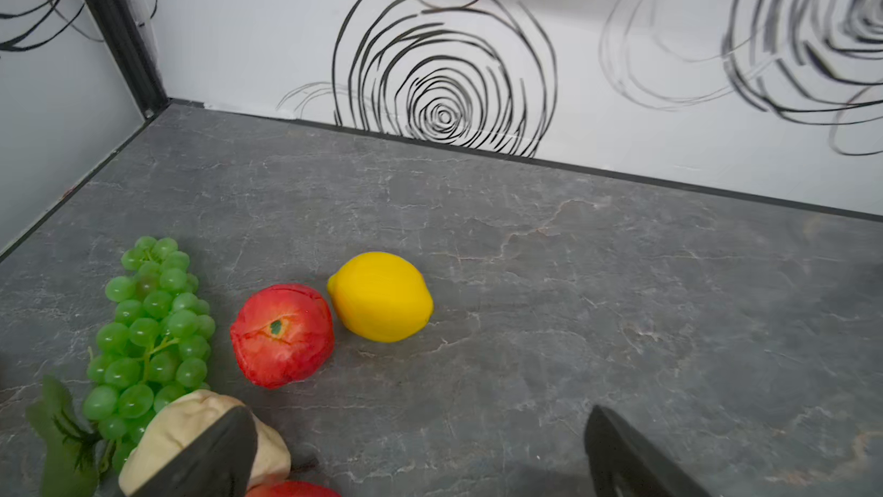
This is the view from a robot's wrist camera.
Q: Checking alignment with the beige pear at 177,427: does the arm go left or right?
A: left
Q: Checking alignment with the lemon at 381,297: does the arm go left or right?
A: left
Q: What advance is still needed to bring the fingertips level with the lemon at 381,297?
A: about 16.6 centimeters
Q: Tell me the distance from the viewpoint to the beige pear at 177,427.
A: about 20.5 centimeters
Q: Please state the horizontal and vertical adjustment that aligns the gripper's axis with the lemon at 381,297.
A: left: 2.9 centimeters / down: 9.2 centimeters
